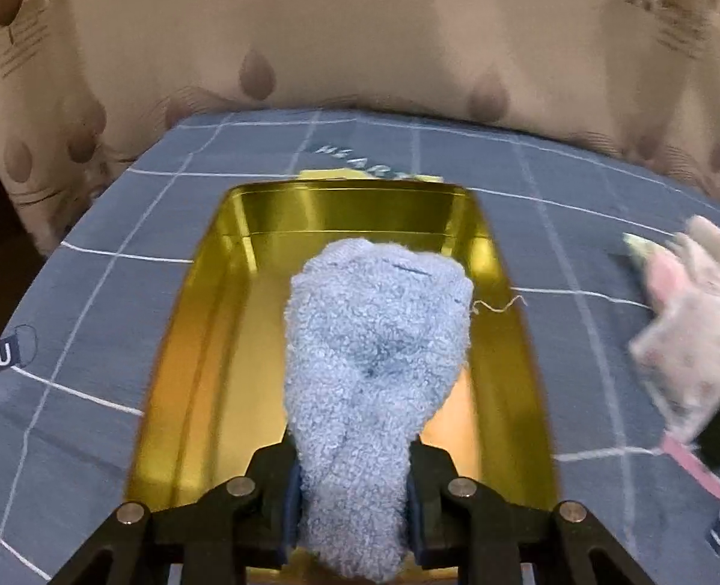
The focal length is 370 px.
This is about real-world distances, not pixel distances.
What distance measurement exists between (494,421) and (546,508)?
6.8cm

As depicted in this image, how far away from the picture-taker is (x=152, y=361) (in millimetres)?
205

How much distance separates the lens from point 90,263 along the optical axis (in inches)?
10.09

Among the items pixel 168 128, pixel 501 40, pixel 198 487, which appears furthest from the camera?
pixel 168 128

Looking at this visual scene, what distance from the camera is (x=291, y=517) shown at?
0.233 feet

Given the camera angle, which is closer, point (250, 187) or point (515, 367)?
point (515, 367)

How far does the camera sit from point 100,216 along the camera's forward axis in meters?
0.291

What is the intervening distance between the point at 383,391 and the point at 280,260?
0.609 feet

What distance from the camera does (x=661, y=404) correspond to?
0.596ft

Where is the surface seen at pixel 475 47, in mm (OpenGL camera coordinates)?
(137, 290, -350)

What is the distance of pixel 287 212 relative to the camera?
26.5 cm

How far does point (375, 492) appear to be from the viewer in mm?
76

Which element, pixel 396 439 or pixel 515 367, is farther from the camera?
pixel 515 367

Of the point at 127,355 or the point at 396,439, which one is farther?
the point at 127,355

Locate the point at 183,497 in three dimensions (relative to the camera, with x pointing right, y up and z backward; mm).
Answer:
(-89, -102, -149)

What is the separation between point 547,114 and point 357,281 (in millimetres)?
441

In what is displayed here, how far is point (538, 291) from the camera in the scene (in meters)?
0.247

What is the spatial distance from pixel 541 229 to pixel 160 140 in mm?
448

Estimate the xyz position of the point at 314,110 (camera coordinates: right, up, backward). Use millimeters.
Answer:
(-57, 236, -434)

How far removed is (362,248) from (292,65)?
1.292 feet

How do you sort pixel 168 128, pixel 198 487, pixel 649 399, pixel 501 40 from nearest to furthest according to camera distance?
pixel 198 487, pixel 649 399, pixel 501 40, pixel 168 128

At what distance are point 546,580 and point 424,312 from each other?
79mm

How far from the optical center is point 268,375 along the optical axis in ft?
0.662
